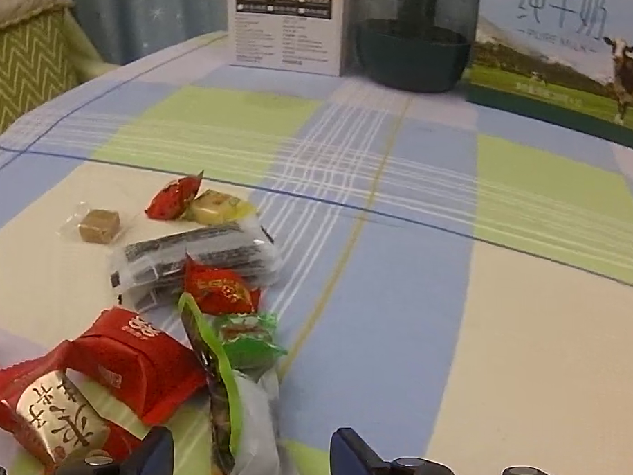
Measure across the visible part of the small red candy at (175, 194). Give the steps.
True span ≈ 3.4 cm
Edge pixels: (159, 220), (189, 175)
Span in pixels = √((189 - 159)² + (220 - 175)²) = 54 px
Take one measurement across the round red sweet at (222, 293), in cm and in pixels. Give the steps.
True span ≈ 3.8 cm
Edge pixels: (182, 282), (259, 303)
Span in pixels = √((259 - 182)² + (303 - 282)²) = 80 px
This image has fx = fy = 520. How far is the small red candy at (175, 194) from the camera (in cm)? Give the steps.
Depth = focal length × true span / span in pixels = 520 × 3.4 / 54 = 32.7 cm
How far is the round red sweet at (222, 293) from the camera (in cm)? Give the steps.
Depth = focal length × true span / span in pixels = 520 × 3.8 / 80 = 24.7 cm
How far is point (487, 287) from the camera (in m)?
0.267
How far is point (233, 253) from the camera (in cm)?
26.1
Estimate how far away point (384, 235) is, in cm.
30.2
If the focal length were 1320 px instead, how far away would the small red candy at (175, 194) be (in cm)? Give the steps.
Depth = focal length × true span / span in pixels = 1320 × 3.4 / 54 = 83.1 cm
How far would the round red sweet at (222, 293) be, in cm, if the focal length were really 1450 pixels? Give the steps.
Depth = focal length × true span / span in pixels = 1450 × 3.8 / 80 = 68.9 cm
